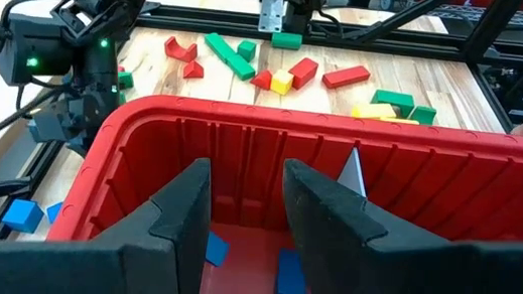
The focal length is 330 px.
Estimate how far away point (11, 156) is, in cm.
48.3
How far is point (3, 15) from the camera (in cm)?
34.4
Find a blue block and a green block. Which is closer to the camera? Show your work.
Blue block: pixel (23, 216), depth: about 40.2 cm
Green block: pixel (399, 99), depth: about 56.1 cm
Compare the depths: 40.2 < 56.1
Closer: blue block
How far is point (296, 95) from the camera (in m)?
0.602
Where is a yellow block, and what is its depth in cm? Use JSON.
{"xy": [282, 78], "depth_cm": 59.1}
